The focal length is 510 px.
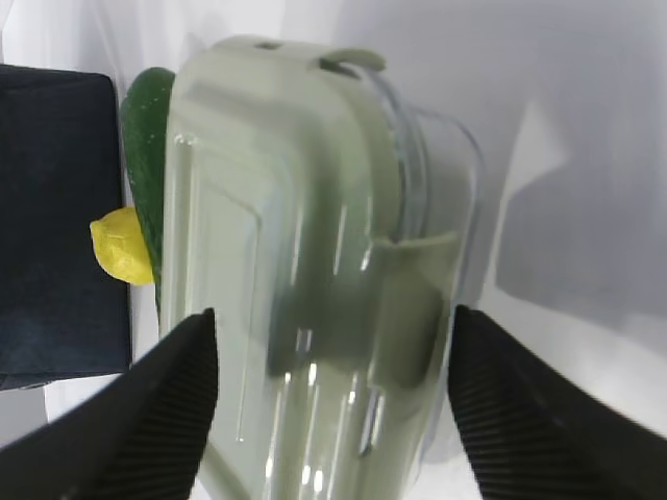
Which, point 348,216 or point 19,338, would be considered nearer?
point 348,216

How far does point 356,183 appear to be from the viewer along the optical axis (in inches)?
3.96

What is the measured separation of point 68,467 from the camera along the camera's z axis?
0.203 feet

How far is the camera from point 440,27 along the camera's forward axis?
0.145m

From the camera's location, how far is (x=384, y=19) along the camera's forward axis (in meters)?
0.161

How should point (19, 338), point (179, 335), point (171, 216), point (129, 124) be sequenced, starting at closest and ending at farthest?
1. point (179, 335)
2. point (171, 216)
3. point (129, 124)
4. point (19, 338)

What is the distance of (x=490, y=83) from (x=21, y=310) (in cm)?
33.5

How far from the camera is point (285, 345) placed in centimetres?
11.7

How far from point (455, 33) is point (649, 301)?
0.274ft

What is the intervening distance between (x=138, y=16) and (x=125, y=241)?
14.5 centimetres

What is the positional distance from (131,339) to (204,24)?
262 mm

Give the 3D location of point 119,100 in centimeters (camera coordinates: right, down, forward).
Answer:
(-15.5, -9.4, 36.8)

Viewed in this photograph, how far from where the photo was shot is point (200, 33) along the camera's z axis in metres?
0.259

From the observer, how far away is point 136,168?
23.5 cm

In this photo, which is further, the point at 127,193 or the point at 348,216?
the point at 127,193

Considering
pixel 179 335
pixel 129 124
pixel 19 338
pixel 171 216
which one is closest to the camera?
pixel 179 335

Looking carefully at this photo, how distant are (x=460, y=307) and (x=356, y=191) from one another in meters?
0.037

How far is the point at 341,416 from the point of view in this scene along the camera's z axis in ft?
0.372

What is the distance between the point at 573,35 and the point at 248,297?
99 millimetres

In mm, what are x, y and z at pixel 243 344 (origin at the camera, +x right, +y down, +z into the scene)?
(-25, 30, 136)

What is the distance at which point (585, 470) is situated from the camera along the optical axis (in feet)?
0.201

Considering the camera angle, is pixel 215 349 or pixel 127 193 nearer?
pixel 215 349

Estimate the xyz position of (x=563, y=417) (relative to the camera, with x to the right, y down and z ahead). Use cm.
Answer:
(3.3, 2.7, 7.4)
